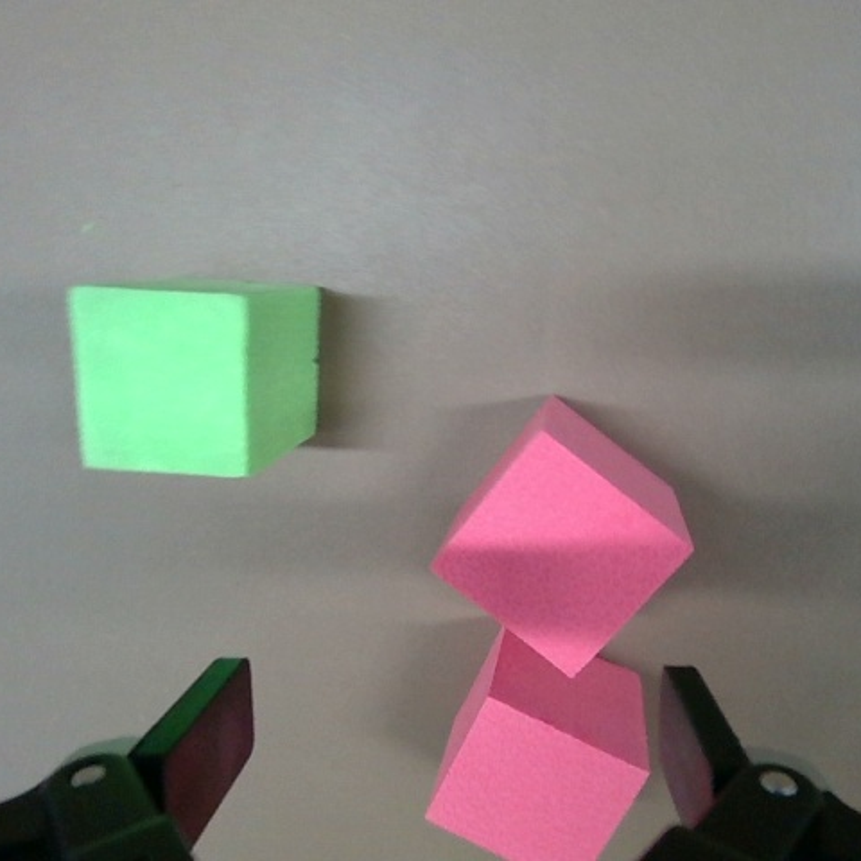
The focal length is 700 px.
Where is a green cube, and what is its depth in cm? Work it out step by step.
Pixel: (196, 377)
Edge pixels: (74, 381), (318, 381)
Size in pixels = 318 - 74 = 244 px
True size ≈ 8.2 cm
Distance from the camera = focal length · true size / size in pixels = 700 · 8.2 / 244 = 23.5 cm
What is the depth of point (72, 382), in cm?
28.9
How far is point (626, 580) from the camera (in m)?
0.216
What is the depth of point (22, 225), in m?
0.275
